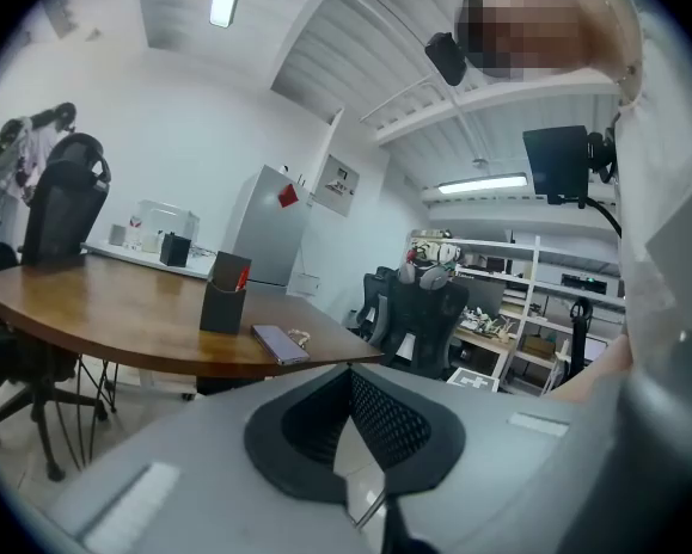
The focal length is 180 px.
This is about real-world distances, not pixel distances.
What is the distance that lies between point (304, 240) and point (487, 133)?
2.54m

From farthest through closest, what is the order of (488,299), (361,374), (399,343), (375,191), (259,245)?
(375,191) → (488,299) → (259,245) → (399,343) → (361,374)

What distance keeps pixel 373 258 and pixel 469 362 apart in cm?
209.6

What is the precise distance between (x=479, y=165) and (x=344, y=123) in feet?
5.60

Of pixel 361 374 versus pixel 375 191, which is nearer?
pixel 361 374

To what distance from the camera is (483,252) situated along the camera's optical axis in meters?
2.42

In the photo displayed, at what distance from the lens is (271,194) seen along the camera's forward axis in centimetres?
122.8

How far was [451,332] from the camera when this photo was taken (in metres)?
1.02

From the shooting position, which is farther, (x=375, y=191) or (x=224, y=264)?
(x=375, y=191)

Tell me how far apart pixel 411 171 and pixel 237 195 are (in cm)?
282.0

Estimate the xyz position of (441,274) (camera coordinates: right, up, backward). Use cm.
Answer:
(50.4, 1.6, -88.3)

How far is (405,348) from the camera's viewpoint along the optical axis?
106.7 centimetres

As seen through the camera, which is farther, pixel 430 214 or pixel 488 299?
pixel 430 214

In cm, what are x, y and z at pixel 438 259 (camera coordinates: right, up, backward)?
(49.6, 9.5, -90.6)

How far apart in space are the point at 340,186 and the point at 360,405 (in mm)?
2256

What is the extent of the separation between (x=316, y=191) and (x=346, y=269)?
100.7cm

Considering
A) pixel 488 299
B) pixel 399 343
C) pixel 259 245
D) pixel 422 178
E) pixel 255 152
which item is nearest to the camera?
pixel 399 343

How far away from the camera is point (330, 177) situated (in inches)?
75.94

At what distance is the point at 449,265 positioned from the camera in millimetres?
900

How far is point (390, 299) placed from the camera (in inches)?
48.31

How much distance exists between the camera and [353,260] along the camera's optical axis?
2.36m

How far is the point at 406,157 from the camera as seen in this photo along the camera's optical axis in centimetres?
253.0

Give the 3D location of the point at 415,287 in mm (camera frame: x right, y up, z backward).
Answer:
(423, -62, -1057)
